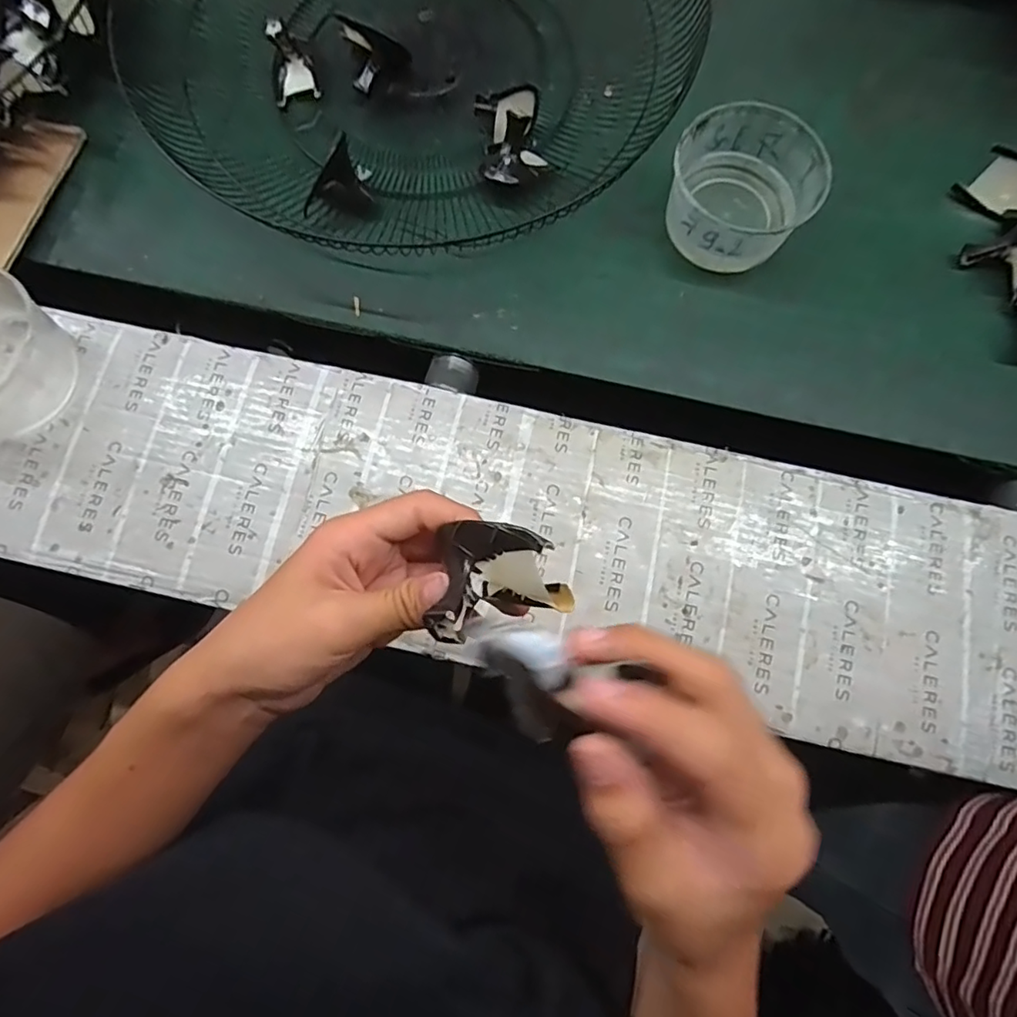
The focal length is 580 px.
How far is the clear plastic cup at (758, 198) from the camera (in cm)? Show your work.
Edges: (747, 100), (747, 271)
Real size ≈ 13.9 cm
Size in the image = 271 - 100 = 171 px
Distance from the camera = focal length * real size / size in the image = 580 * 13.9 / 171 = 47.1 cm
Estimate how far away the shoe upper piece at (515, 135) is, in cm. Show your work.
Edges: (502, 90), (519, 186)
Real size ≈ 8.1 cm
Size in the image = sqrt((519 - 502)^2 + (186 - 90)^2) = 97 px
Distance from the camera = focal length * real size / size in the image = 580 * 8.1 / 97 = 48.4 cm
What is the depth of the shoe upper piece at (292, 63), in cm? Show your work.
Edges: (267, 17), (289, 103)
Real size ≈ 7.7 cm
Size in the image = sqrt((289 - 267)^2 + (103 - 17)^2) = 89 px
Distance from the camera = focal length * real size / size in the image = 580 * 7.7 / 89 = 50.2 cm
